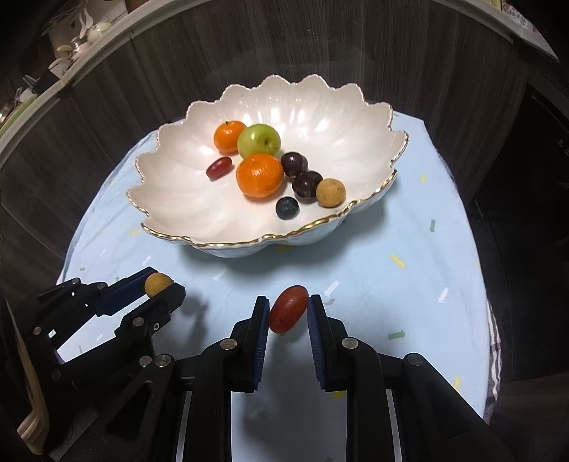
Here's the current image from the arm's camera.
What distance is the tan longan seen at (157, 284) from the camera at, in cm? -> approx. 13.2cm
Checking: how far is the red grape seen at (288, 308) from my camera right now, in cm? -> approx. 11.7cm
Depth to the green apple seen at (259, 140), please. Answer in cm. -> approx. 21.3cm
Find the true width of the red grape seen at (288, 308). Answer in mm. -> approx. 17mm
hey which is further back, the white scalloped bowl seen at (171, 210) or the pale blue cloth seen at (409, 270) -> the white scalloped bowl
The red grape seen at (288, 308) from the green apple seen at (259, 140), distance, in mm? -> approx. 176mm
